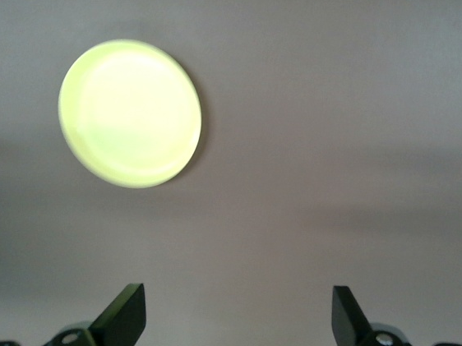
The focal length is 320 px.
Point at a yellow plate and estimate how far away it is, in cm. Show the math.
Position in the image: (131, 110)
Opposite edges: (130, 40), (130, 186)
Apparent size = 186 - 40 = 146 px
Real size ≈ 19.1 cm
Depth = focal length · real size / apparent size = 320 · 19.1 / 146 = 41.9 cm
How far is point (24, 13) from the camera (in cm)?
39.5
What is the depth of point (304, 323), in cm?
50.9
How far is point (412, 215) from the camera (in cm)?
45.0
